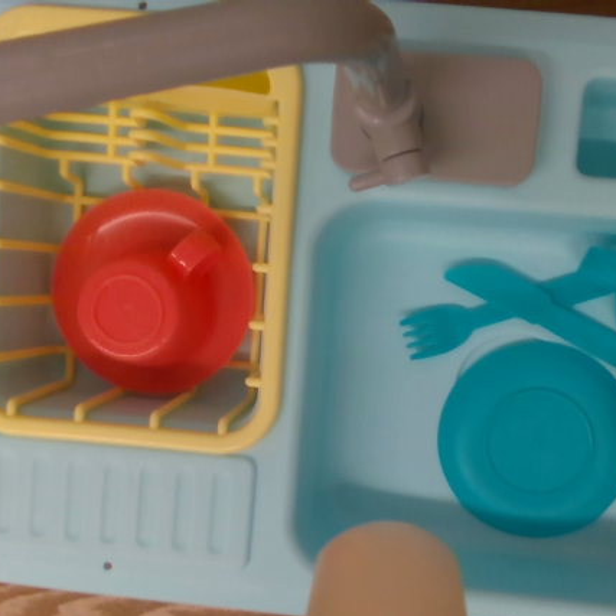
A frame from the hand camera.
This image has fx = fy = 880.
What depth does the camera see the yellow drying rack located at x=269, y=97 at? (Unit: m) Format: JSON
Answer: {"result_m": 0.372}
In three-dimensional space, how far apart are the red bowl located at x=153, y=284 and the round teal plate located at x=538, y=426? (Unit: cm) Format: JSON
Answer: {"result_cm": 19.5}
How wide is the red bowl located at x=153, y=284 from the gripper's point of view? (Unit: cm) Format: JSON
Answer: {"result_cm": 9.7}
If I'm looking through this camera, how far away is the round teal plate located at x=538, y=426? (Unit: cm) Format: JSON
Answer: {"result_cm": 43.4}
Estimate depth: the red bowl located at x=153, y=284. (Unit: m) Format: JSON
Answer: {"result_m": 0.396}
